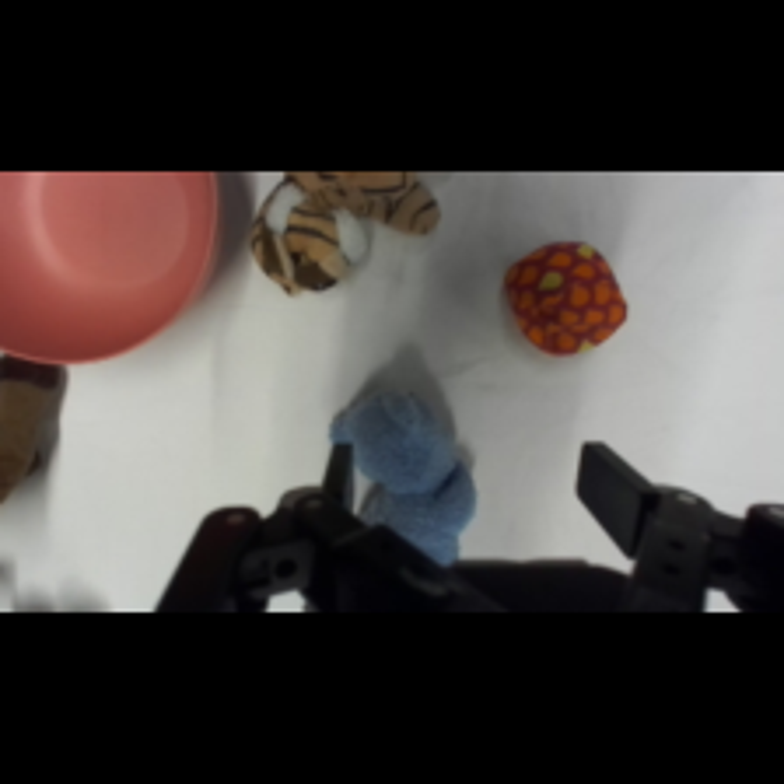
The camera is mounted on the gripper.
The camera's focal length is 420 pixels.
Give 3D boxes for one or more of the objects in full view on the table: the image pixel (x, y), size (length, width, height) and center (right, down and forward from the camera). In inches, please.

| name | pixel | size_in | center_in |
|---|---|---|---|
| red patterned fabric ball | [565, 299] | [2.7, 2.2, 1.9] | [4.0, -2.2, 10.3] |

